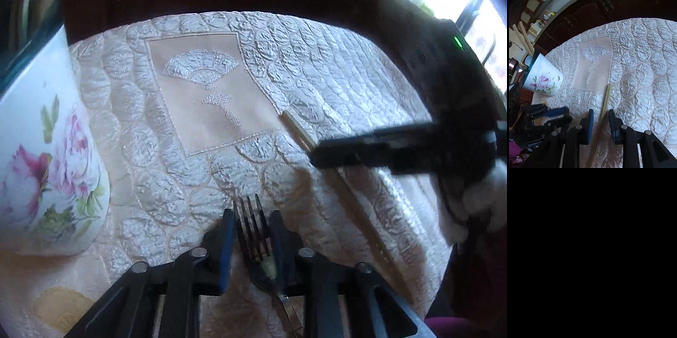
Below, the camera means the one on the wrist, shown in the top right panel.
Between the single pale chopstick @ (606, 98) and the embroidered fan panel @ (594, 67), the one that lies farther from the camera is the embroidered fan panel.
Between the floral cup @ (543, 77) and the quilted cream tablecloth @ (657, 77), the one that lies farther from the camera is the floral cup.
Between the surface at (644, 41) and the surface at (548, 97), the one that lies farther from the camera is the surface at (548, 97).
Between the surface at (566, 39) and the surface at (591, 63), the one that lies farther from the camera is the surface at (566, 39).
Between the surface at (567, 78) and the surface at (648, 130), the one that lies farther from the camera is the surface at (567, 78).
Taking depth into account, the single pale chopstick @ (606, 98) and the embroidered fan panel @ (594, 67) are 7.7 centimetres apart.
